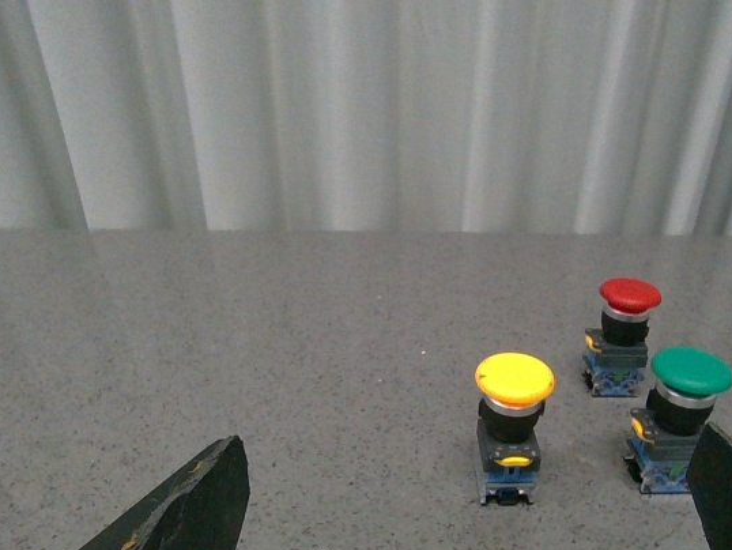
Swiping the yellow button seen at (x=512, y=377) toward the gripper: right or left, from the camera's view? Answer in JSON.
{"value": "left"}
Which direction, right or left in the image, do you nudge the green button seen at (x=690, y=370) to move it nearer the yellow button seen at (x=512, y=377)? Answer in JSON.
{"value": "left"}
